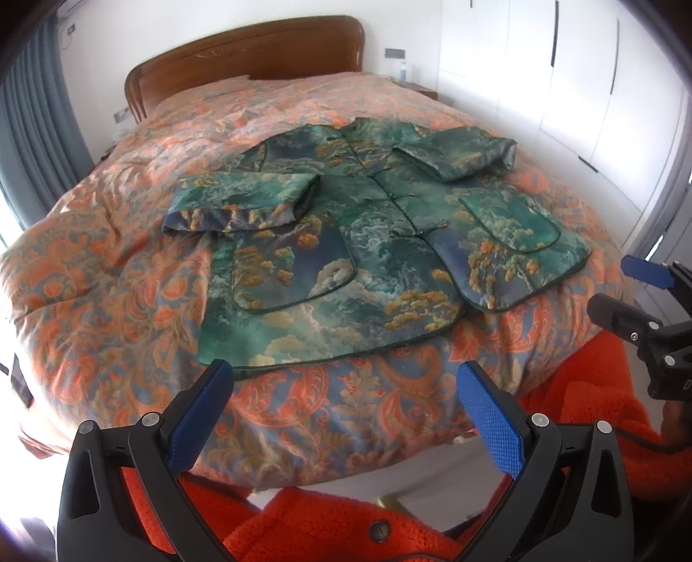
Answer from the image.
the spot at [376, 330] vs the spot at [502, 97] nearer camera = the spot at [376, 330]
range to the spot at [376, 364] = 241 millimeters
the spot at [398, 413] distance from lens = 232 millimeters
distance from camera to the spot at [494, 283] = 261 millimeters
the spot at [303, 253]-the spot at [368, 512] closer to camera = the spot at [368, 512]
the spot at [376, 364] → the spot at [494, 283] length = 156 millimeters
